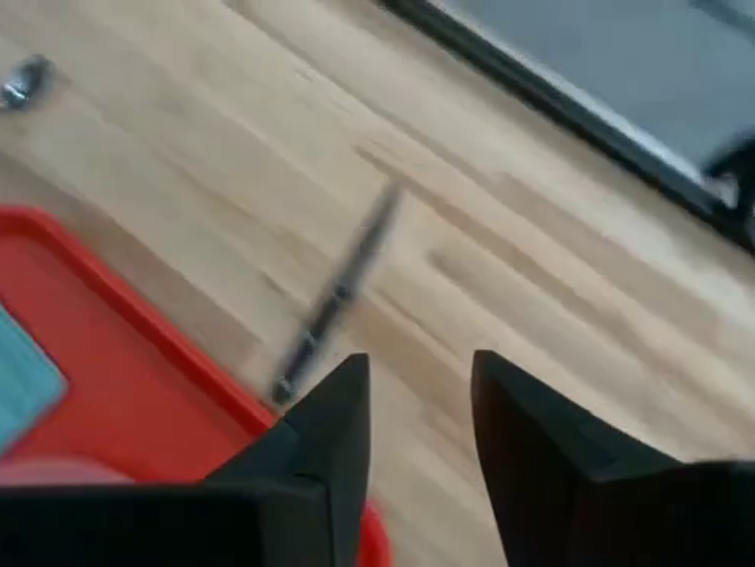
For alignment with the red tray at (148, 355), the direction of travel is left.
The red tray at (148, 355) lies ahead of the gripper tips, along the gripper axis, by 10.4 inches.
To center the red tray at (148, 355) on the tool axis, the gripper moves 7.3 inches to the left and 5.4 inches down.
